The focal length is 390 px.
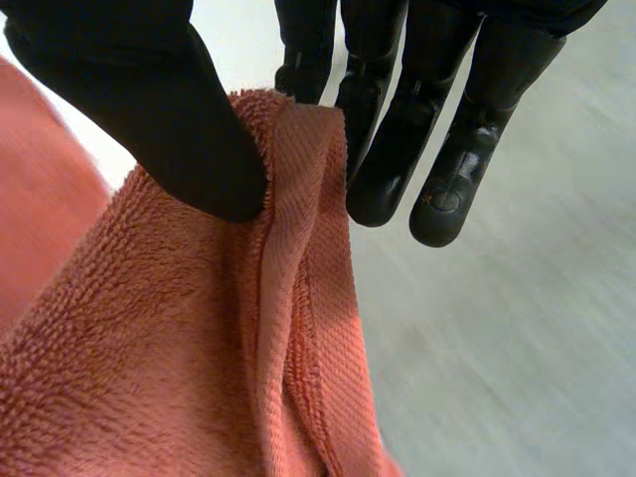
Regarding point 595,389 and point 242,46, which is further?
point 242,46

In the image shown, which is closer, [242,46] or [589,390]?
[589,390]

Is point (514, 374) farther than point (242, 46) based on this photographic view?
No

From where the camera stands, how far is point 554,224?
0.525 meters

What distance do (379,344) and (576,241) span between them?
0.990ft

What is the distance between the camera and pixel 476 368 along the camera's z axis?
0.515 meters

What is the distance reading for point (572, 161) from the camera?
1.771 feet

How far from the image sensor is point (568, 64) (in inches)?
23.23

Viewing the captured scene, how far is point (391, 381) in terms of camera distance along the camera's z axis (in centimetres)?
56.3

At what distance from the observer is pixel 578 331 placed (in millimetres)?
473

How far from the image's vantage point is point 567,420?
450mm

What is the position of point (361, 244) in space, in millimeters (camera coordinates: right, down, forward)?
(78, 16, 658)

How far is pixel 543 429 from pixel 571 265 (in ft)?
0.670

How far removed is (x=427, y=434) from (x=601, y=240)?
33.6 centimetres

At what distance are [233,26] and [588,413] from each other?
31.42 inches

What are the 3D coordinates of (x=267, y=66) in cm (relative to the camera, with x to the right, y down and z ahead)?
(-9.7, -35.1, 80.9)

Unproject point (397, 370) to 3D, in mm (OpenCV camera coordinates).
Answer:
(119, 195, 564)

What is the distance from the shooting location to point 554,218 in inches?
20.76

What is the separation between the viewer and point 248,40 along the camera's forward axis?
74.9 cm

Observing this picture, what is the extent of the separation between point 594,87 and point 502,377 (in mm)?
431

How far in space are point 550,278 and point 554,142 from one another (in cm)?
20.1
